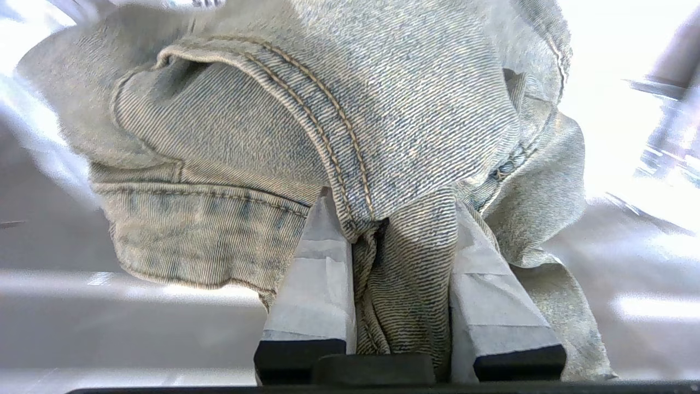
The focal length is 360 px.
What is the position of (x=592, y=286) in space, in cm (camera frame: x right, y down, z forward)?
(20.5, 7.2, 29.9)

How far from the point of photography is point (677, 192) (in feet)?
1.188

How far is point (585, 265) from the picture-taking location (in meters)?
0.318

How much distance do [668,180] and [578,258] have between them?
0.442 feet

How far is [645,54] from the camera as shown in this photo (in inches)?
12.09

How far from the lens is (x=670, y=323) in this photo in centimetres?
27.8

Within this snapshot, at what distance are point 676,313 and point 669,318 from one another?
0.011m

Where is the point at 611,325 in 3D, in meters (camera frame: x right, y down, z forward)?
(0.201, 0.095, 0.270)

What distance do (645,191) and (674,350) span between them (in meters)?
0.177

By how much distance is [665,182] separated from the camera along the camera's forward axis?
355mm

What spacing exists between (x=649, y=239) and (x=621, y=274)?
79mm

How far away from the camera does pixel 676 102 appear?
316 mm

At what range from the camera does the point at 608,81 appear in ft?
1.035

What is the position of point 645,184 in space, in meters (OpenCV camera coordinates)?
(0.304, -0.018, 0.362)

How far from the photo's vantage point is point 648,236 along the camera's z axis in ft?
1.179

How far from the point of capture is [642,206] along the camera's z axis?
0.381 metres
